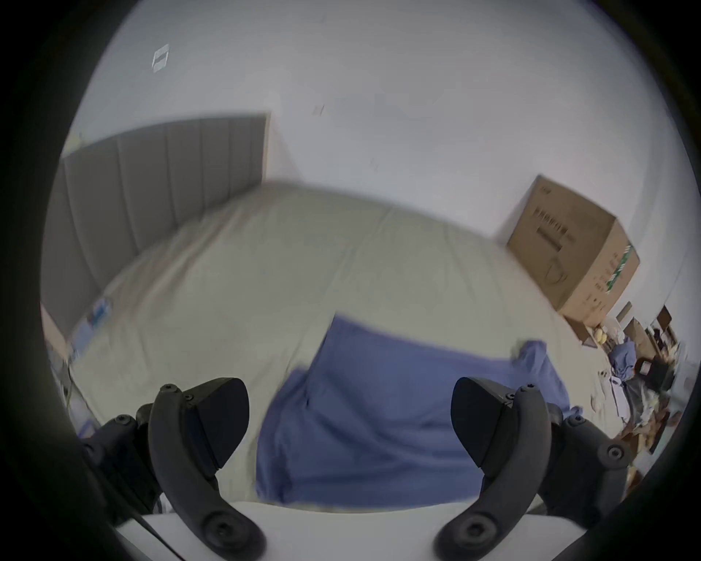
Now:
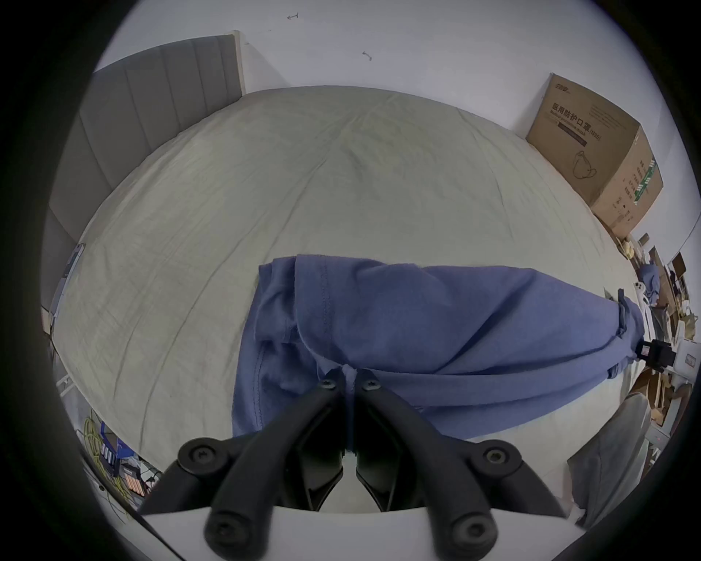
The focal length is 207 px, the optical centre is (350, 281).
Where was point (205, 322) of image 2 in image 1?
hidden
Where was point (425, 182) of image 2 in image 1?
[386, 340]
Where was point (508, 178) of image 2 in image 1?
[463, 318]
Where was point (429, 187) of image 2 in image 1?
[387, 345]
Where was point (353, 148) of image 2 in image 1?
[341, 301]
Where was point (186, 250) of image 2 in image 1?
[223, 372]
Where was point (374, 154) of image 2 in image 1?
[355, 309]
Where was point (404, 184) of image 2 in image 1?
[369, 344]
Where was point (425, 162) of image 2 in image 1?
[392, 317]
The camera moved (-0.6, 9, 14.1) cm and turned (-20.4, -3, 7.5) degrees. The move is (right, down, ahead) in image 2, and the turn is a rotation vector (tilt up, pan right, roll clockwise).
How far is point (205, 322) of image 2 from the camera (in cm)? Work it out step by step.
Match in image 1: hidden, so can't triangulate
Estimated depth ≈ 12.5 cm
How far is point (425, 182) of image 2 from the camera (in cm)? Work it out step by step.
Match in image 1: (386, 340)
Lens distortion: too large to triangulate
Estimated depth ≈ 23.1 cm
